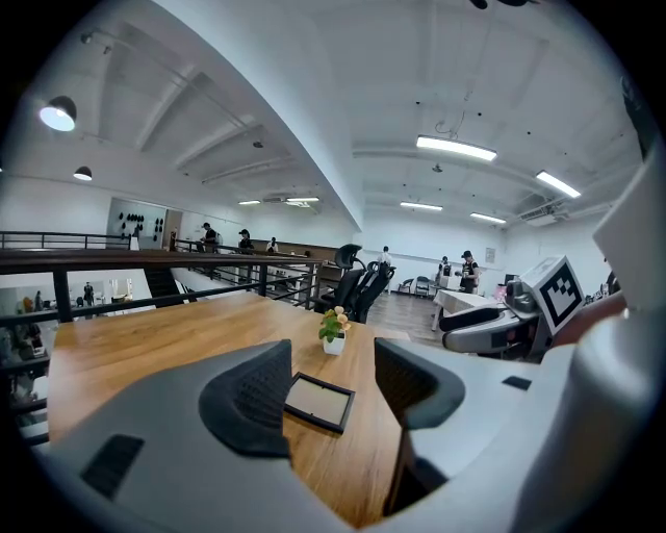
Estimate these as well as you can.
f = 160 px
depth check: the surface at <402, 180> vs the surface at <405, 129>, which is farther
surface at <402, 180>
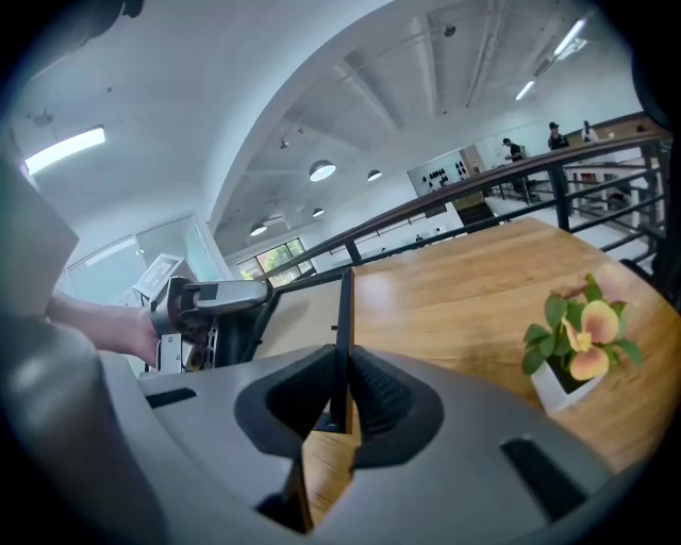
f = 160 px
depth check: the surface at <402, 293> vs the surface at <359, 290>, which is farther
surface at <359, 290>
